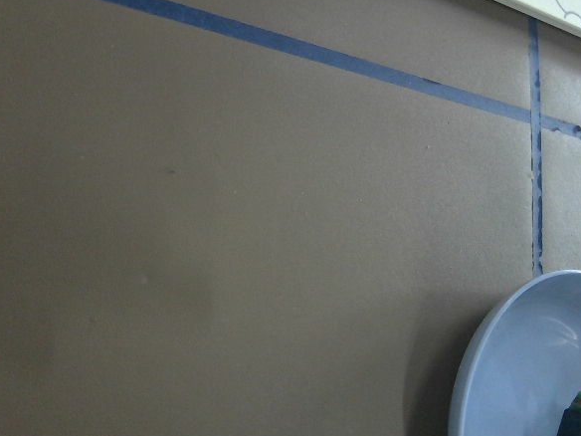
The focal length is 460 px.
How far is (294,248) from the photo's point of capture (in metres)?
0.248

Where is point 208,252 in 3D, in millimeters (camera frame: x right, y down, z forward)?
(-40, 17, 229)

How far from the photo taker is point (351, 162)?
0.880 feet

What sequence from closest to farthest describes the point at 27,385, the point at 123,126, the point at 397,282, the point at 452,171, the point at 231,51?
the point at 27,385, the point at 123,126, the point at 231,51, the point at 397,282, the point at 452,171

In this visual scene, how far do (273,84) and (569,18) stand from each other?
27.0cm

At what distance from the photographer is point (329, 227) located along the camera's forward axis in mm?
258

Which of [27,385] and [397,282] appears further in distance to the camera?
[397,282]

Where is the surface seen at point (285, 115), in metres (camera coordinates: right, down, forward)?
(-0.003, -0.056, 0.254)

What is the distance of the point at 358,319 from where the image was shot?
260mm

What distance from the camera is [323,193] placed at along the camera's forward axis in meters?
0.259

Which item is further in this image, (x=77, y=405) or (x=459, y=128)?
(x=459, y=128)

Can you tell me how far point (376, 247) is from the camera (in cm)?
27.0

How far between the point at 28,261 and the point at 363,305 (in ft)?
0.553

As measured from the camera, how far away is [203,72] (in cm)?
23.7

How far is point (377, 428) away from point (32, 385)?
0.574 ft

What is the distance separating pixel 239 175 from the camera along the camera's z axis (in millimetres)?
239

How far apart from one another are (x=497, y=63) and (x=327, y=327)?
225mm

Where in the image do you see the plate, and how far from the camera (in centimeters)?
(500, 371), 29.1 centimeters
